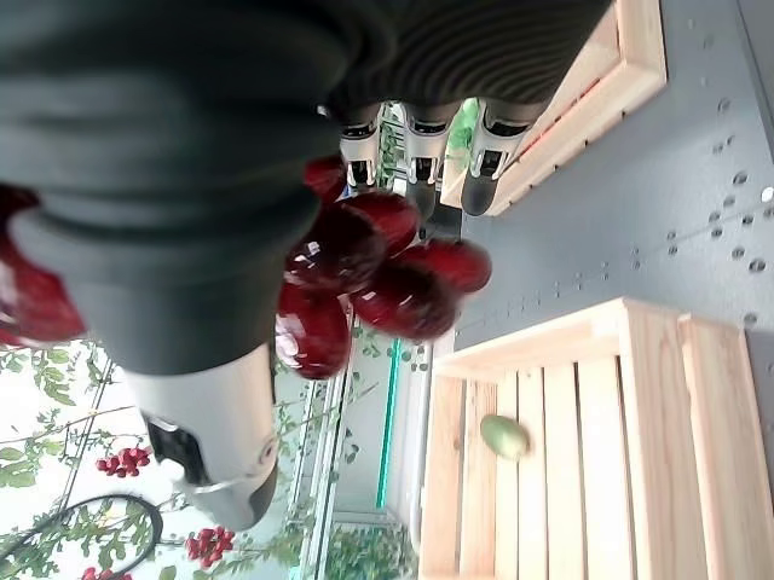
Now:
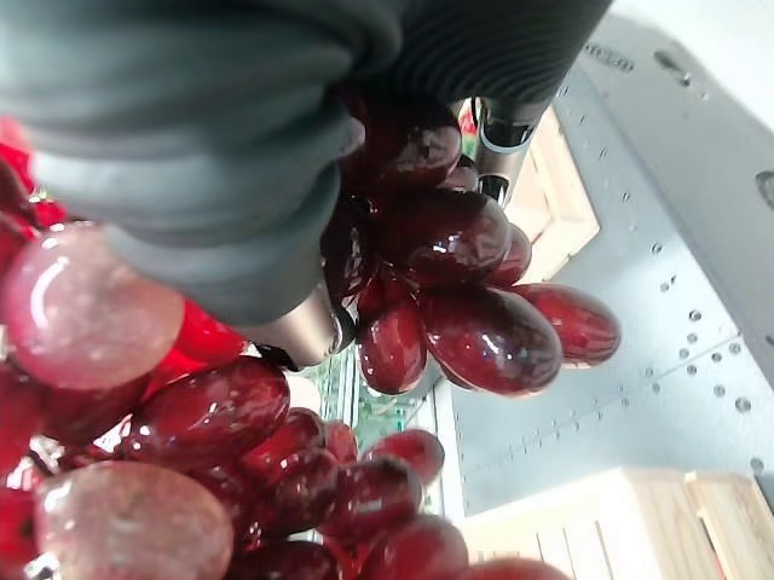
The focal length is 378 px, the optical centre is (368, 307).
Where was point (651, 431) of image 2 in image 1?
[654, 289]
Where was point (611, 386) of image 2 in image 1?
[627, 249]
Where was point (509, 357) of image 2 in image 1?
moved
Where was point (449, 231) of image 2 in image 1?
moved
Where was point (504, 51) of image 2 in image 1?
on the gripper
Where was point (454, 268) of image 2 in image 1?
moved
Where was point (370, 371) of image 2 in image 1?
moved
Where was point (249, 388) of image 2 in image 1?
moved
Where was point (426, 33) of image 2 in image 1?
on the gripper
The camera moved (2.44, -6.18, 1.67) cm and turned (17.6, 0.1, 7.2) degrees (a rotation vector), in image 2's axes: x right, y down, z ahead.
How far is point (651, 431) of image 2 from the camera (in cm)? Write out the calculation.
Match in image 1: (654, 289)
Lens distortion: small
With the camera's turn undone = (654, 289) rotated by (-17.6, -0.1, -7.2) degrees = (661, 370)
Shift in y = 370 - 431 = -61 px
Pixels from centre = 370 - 307 = 63 px
Depth = (focal length * move down - pixels from centre * move ahead) / shift = (378 * (-6.18) - 63 * 1.67) / (-61) = (-2336.04 - 105.21) / (-61) = -2441.25 / (-61) = 40.0 cm
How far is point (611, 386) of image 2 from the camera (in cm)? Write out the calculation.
Match in image 1: (627, 249)
Lens distortion: small
With the camera's turn undone = (627, 249) rotated by (-17.6, -0.1, -7.2) degrees = (621, 334)
Shift in y = 334 - 386 = -52 px
Pixels from centre = 334 - 307 = 27 px
Depth = (focal length * move down - pixels from centre * move ahead) / shift = (378 * (-6.18) - 27 * 1.67) / (-52) = (-2336.04 - 45.09) / (-52) = -2381.13 / (-52) = 45.8 cm
